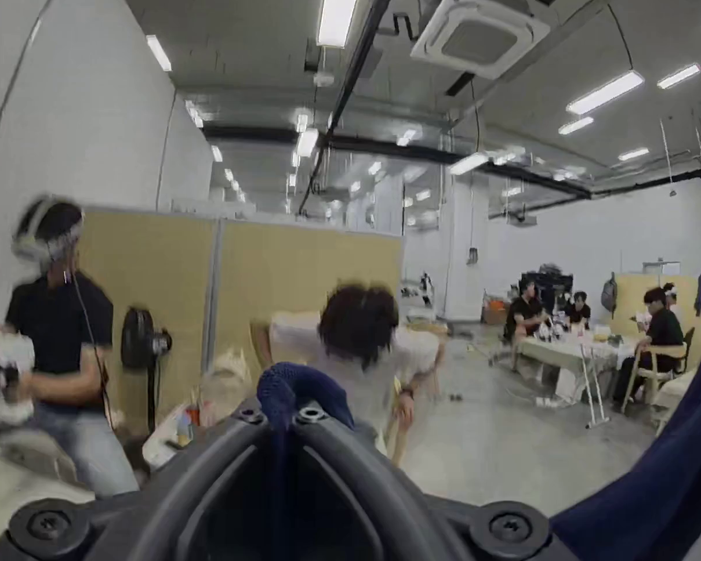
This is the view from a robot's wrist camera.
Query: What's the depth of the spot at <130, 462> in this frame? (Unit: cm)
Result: 114 cm
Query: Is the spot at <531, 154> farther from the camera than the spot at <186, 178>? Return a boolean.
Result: true
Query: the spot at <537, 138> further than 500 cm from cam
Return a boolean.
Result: true
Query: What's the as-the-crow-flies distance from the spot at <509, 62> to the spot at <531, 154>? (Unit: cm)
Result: 641 cm
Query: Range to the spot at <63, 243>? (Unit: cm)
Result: 73 cm
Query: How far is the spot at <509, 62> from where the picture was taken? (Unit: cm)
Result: 264 cm
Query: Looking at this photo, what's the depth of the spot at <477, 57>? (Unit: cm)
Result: 264 cm
